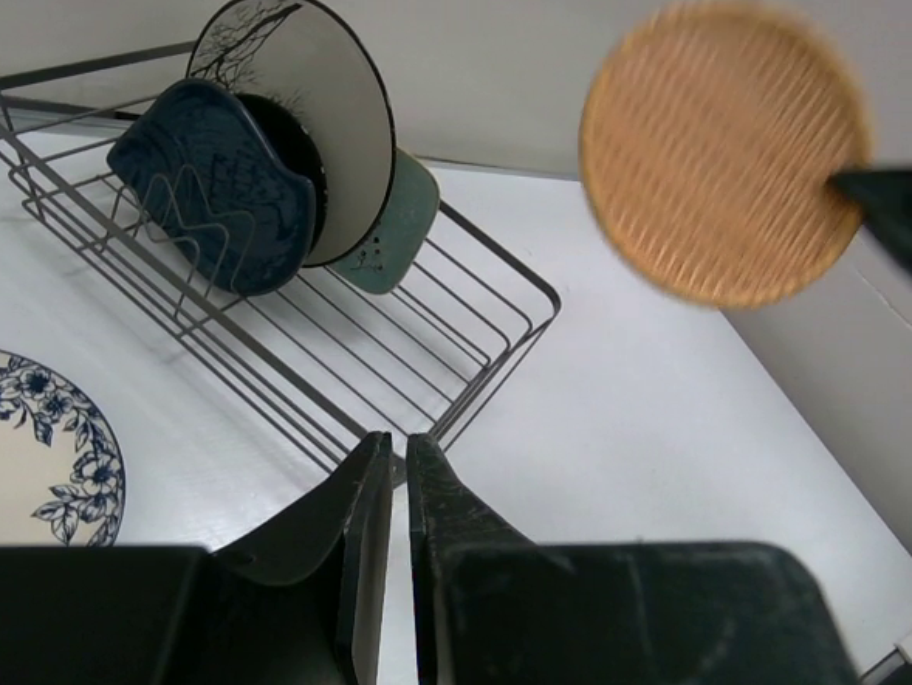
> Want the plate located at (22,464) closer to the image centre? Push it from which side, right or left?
Left
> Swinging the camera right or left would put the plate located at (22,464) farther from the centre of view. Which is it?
Right
